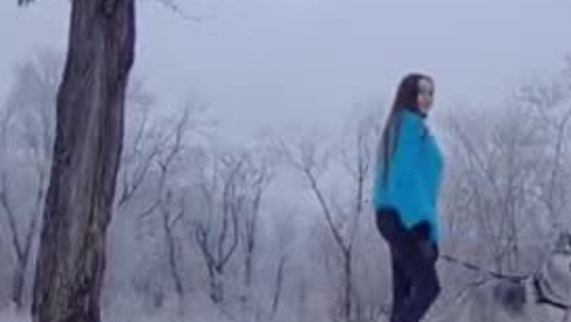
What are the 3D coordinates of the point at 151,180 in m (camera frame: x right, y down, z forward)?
(-5.84, 0.89, 51.70)

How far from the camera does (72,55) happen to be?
27.0 ft

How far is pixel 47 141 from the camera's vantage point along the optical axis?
155ft

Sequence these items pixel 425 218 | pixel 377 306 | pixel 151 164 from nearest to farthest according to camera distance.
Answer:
pixel 425 218 → pixel 377 306 → pixel 151 164

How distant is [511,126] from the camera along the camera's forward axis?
29.1 m

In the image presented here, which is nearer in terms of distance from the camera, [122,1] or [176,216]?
[122,1]

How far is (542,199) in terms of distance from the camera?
2748 centimetres

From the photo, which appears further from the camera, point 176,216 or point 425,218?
point 176,216

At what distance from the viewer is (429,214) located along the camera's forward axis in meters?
7.82

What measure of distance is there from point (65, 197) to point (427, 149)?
2.49 m

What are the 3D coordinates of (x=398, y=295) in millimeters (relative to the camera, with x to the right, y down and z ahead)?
(780, 933, 7978)

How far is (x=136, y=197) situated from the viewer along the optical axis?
51974 mm

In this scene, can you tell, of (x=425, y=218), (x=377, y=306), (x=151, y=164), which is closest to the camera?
(x=425, y=218)

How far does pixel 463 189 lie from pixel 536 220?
205 cm

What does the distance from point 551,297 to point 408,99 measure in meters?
2.04

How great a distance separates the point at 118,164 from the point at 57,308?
106 cm

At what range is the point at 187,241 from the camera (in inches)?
2191

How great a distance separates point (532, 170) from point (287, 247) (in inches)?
1242

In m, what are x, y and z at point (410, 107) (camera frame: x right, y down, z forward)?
(0.86, -0.37, 7.97)

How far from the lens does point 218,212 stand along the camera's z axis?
55512mm

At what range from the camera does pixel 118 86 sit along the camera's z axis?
8211mm

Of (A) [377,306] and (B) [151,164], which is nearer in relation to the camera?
(A) [377,306]

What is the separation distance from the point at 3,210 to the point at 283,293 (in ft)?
44.5
